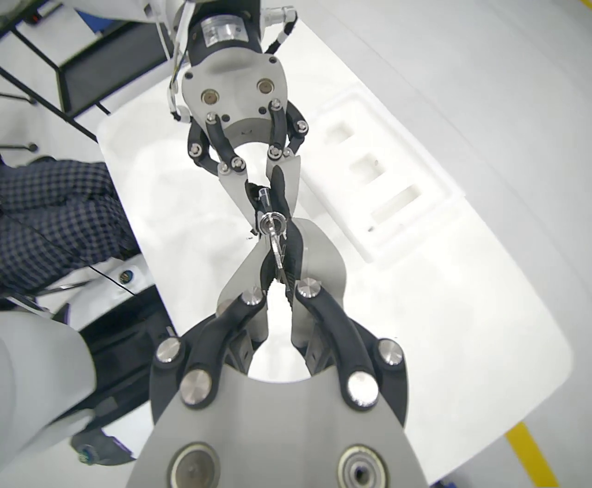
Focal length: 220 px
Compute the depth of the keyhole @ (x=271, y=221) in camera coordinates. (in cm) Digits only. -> 14.3
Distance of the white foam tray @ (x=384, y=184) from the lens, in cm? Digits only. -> 39.7
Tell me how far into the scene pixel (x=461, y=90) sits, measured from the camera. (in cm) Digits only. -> 109.9
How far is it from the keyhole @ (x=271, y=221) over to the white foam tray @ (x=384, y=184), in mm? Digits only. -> 327
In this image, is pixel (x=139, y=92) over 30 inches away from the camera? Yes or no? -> Yes.
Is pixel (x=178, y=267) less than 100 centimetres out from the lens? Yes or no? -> Yes.
